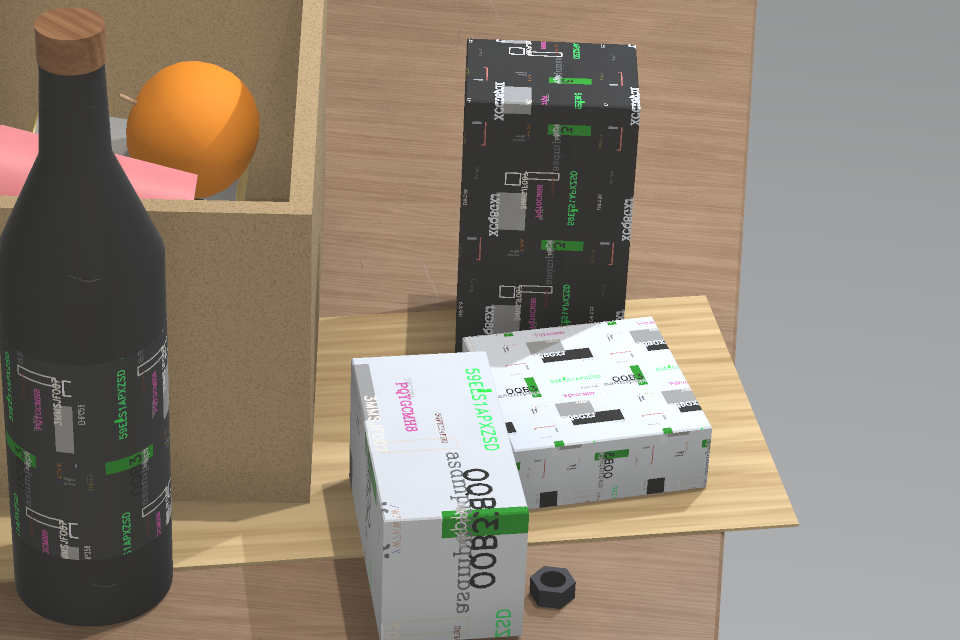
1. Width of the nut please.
about 0.02 meters
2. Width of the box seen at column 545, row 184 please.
about 0.09 meters
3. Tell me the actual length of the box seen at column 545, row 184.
about 0.15 meters
